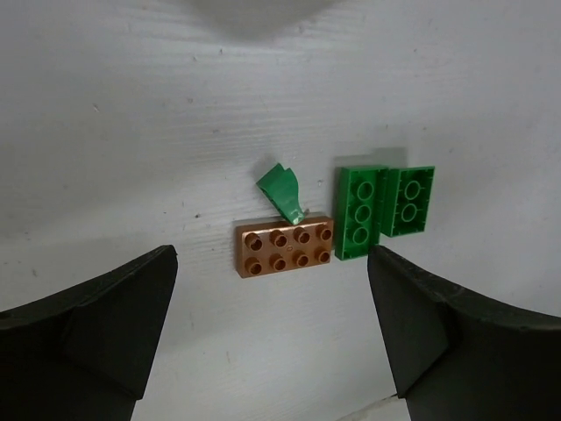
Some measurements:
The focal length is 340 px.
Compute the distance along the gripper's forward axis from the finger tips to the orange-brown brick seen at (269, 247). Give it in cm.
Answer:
3.6
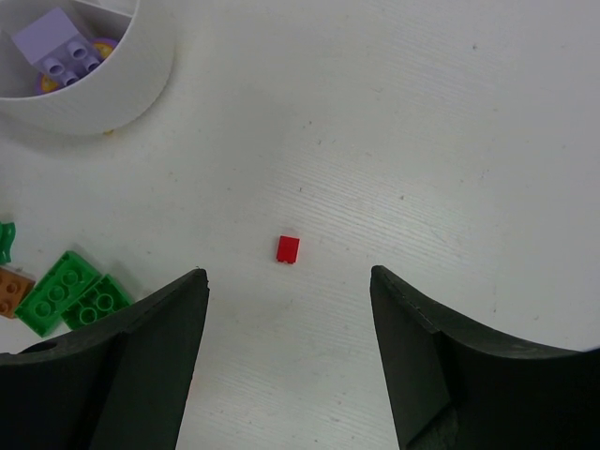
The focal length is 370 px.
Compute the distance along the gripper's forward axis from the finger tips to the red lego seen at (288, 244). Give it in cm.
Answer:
10.0
